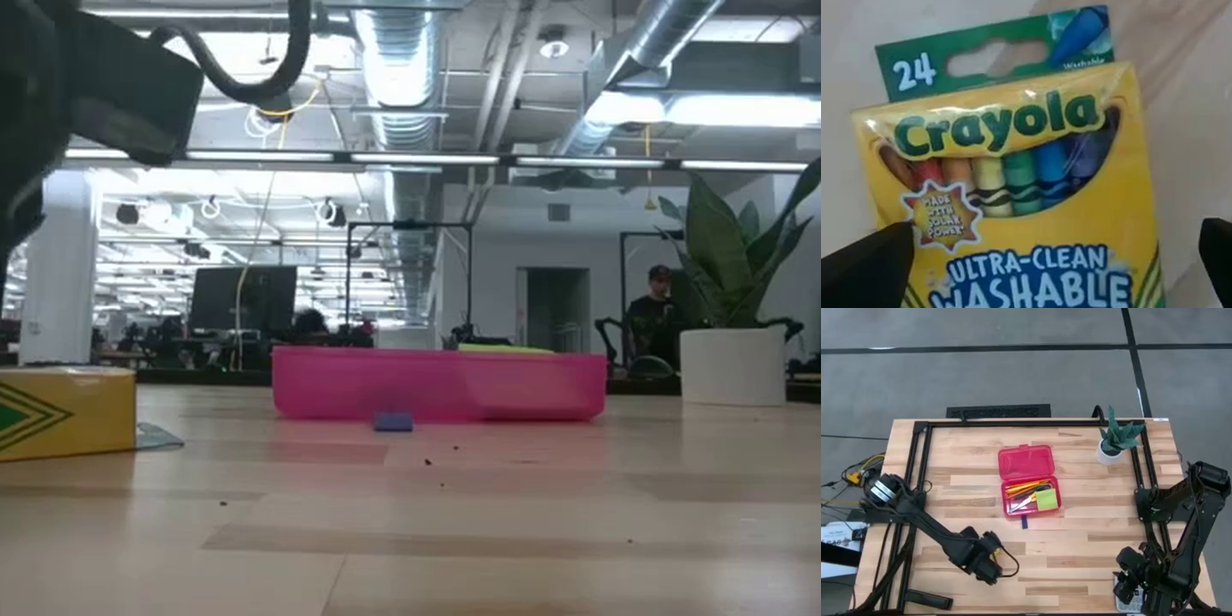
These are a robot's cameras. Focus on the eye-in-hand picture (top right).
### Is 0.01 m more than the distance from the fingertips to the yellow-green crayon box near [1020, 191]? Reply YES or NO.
NO

